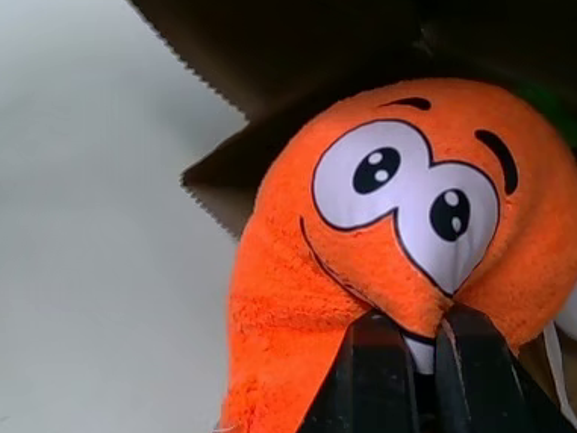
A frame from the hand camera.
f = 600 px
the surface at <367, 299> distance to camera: 9.4 cm
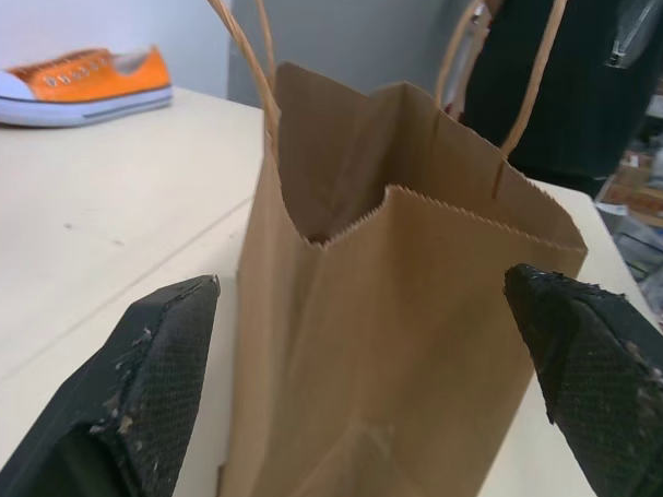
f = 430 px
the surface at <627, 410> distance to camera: 6.2 cm
